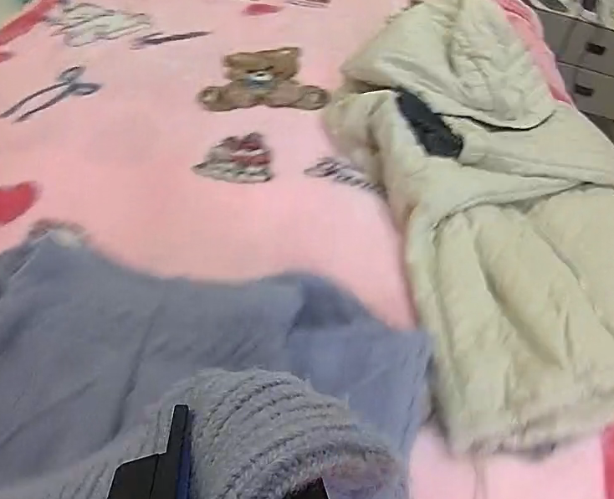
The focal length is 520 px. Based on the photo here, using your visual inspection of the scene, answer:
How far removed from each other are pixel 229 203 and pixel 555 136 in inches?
18.29

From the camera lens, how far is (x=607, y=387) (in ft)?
1.431

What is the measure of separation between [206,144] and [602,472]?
620 millimetres

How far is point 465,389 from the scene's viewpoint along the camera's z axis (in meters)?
0.414

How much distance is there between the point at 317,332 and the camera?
444 mm

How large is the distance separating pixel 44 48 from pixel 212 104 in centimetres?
49.9

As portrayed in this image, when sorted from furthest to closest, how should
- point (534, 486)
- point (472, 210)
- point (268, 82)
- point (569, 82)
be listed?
point (569, 82) > point (268, 82) > point (472, 210) > point (534, 486)

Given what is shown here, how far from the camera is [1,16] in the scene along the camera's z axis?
4.257ft

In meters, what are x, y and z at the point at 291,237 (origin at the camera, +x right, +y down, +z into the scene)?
(-0.017, -0.014, 0.575)

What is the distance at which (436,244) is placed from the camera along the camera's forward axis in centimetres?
53.1

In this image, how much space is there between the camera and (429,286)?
503 millimetres

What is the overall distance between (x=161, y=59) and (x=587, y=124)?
744 mm

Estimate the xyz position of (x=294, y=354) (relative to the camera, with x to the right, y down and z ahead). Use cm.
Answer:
(-0.9, 8.5, 41.7)

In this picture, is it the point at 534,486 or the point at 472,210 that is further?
the point at 472,210

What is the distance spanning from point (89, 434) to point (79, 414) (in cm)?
2.1

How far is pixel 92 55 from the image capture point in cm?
90.9

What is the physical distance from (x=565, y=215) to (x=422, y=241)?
0.735 feet

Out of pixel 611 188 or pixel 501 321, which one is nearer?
pixel 501 321

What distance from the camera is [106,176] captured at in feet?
2.102

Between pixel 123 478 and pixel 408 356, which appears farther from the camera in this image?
pixel 408 356

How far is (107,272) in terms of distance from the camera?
463 millimetres

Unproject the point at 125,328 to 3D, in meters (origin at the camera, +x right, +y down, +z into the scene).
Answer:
(-0.151, 0.066, 0.411)

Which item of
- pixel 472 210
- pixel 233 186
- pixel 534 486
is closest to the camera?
pixel 534 486
